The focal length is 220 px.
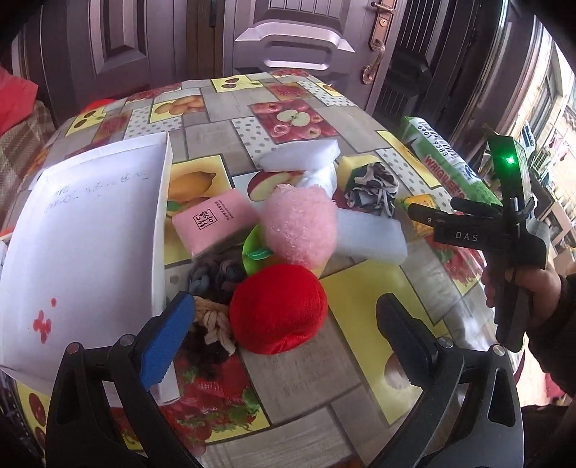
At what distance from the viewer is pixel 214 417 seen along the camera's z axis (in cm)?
11.9

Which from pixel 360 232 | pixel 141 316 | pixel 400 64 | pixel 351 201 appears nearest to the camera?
pixel 141 316

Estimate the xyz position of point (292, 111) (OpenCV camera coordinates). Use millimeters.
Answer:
(15, -243, 388)

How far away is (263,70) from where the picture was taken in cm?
69.7

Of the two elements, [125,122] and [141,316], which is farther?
[125,122]

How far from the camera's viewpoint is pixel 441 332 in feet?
0.59

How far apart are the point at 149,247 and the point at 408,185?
35.2 cm

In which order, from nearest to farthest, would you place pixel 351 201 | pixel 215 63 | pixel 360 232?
pixel 360 232 < pixel 351 201 < pixel 215 63

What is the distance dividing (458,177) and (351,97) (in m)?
0.71

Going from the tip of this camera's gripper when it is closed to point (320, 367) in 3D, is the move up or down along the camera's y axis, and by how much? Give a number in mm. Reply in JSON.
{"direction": "down", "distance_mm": 72}

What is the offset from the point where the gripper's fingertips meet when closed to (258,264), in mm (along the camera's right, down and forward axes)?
(-18, -14, 23)

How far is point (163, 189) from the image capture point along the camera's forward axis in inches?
8.01

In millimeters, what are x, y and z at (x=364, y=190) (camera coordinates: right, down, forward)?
(92, -52, 242)

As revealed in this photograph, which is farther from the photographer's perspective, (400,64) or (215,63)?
(400,64)

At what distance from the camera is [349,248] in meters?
0.21

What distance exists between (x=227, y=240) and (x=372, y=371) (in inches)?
6.74

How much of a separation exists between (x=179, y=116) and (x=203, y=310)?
38.1 centimetres

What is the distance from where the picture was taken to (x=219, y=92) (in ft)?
1.41

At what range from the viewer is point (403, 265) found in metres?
0.22

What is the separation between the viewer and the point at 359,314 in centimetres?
18.5

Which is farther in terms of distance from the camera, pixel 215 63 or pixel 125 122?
pixel 215 63

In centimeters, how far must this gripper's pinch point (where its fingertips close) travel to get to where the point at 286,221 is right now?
4.7

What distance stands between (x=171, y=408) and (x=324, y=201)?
208 mm

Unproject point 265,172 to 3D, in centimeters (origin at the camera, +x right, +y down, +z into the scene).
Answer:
(-2.5, -8.0, 27.7)

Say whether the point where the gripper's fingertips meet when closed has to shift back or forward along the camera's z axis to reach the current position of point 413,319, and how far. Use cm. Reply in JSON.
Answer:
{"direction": "back", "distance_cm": 5.5}

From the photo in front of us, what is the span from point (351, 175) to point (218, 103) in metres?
0.33

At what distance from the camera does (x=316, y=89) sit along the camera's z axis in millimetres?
456
